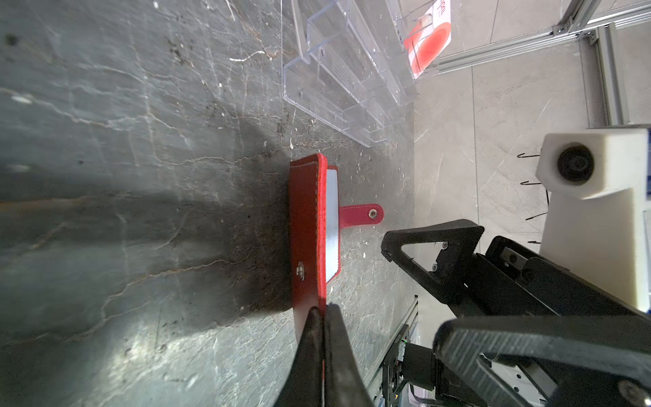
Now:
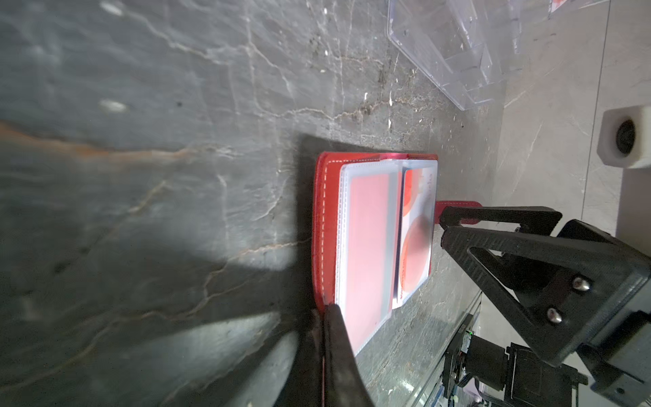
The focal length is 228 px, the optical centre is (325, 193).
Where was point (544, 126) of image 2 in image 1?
[444, 155]
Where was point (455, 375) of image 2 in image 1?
[393, 385]
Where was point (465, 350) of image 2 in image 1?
[401, 358]
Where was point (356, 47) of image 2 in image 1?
[252, 108]
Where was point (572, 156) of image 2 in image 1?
[466, 178]
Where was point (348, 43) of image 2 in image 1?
[244, 106]
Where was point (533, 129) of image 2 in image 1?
[437, 158]
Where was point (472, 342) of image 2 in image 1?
[407, 349]
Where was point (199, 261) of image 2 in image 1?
[97, 286]
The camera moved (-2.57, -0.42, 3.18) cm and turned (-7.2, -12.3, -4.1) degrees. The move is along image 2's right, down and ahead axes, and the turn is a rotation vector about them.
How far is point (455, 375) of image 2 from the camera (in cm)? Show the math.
Same point in image 1: (393, 385)
Lens distortion: small, but non-square pixels can throw off triangulation
Depth by eye ≈ 35.6 cm
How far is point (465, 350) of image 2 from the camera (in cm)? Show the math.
Same point in image 1: (401, 358)
Lens distortion: small, but non-square pixels can throw off triangulation
Depth by eye ≈ 40.0 cm
